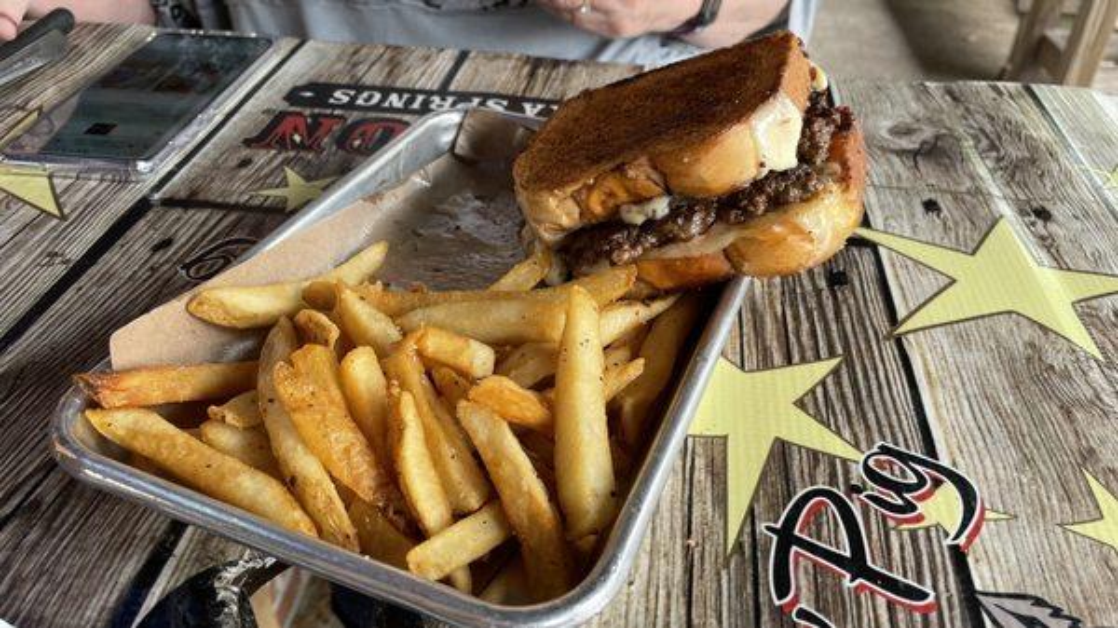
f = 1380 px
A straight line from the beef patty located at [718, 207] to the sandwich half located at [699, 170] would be 2.5cm long.
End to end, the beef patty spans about 11.4cm.
